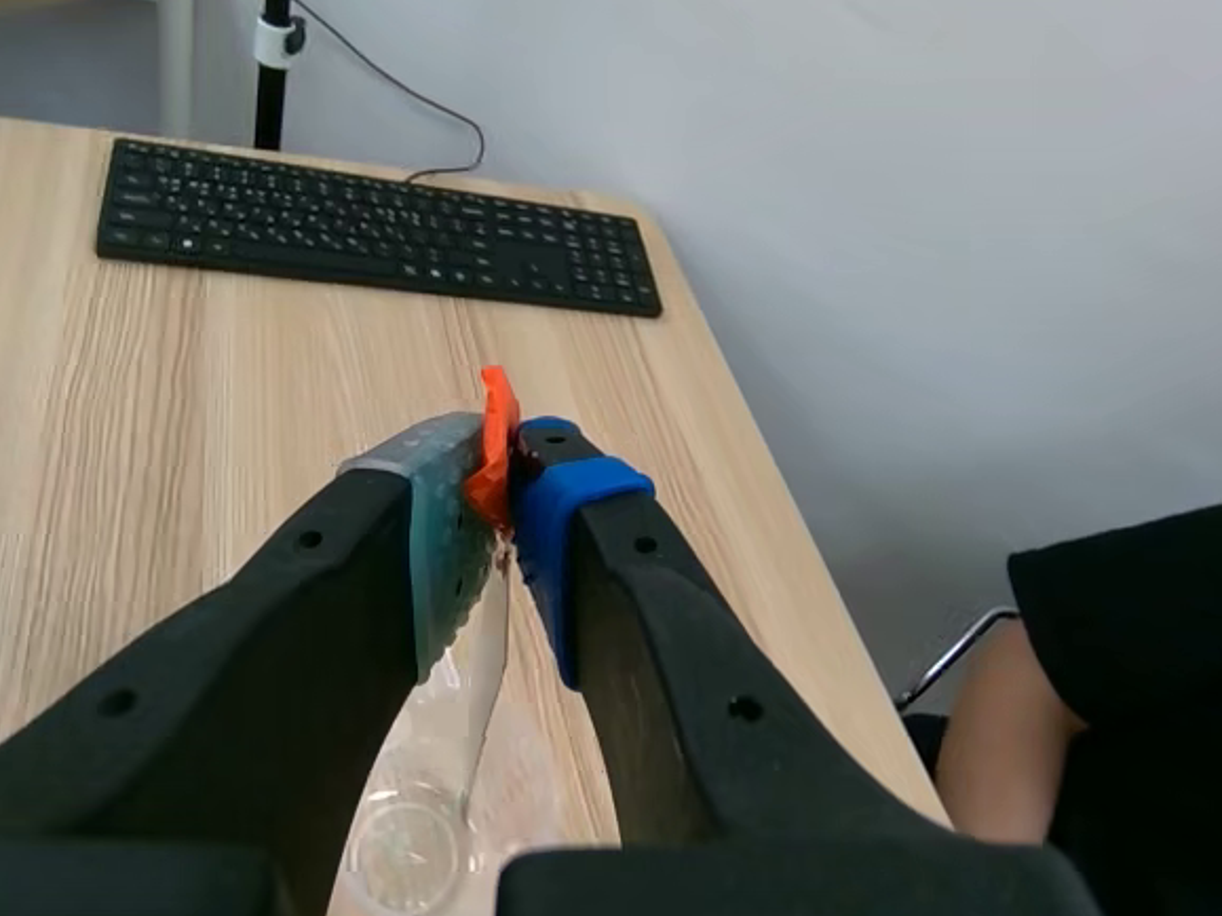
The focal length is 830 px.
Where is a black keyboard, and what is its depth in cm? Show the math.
Pixel: (197, 210)
Endpoints: (104, 197), (645, 257)
Apparent span = sqrt((645 - 104)^2 + (257 - 197)^2) = 544 px
Real span ≈ 40.9 cm
Distance from the camera = focal length * real span / apparent span = 830 * 40.9 / 544 = 62.4 cm
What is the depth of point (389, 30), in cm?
80.4
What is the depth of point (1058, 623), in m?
0.589
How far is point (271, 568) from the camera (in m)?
0.082
